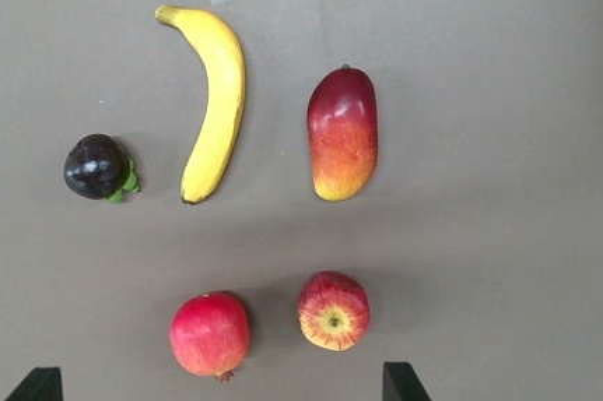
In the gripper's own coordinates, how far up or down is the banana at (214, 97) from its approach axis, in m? Up: 0.102 m.
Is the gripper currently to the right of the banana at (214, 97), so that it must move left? Yep.
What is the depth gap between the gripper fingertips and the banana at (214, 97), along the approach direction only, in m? 0.347 m.
